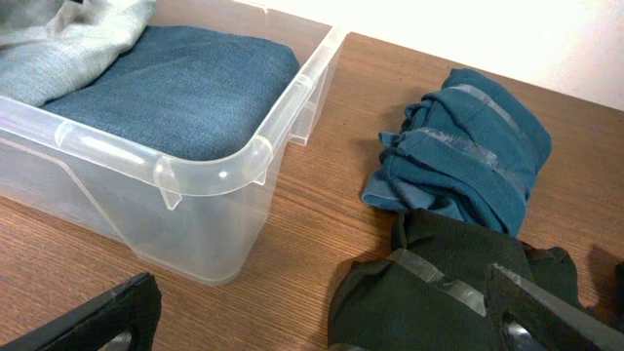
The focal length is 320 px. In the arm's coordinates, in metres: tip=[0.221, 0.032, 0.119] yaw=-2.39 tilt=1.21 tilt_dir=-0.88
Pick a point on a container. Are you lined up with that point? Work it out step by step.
Container: at (182, 208)
Where the gripper would land, going straight down: below the image
Error right in the image ≈ -0.057 m
Error up in the image ≈ 0.053 m
Image right, in the arm's axes = (cos(yaw), sin(yaw)) = (cos(-2.39), sin(-2.39)) = (-0.731, -0.683)
Image up, in the arm's axes = (-sin(yaw), cos(yaw)) = (0.683, -0.731)
Move = error right × image right + error up × image up = -0.057 × (-0.731, -0.683) + 0.053 × (0.683, -0.731) = (0.078, 0.000) m
Goal = tip + move = (0.221, 0.032) + (0.078, 0.000) = (0.299, 0.032) m
Length of the move = √(0.078² + 0.000²) = 0.078 m
Lined up (within 0.02 m)? 0.078 ≥ 0.02, so no
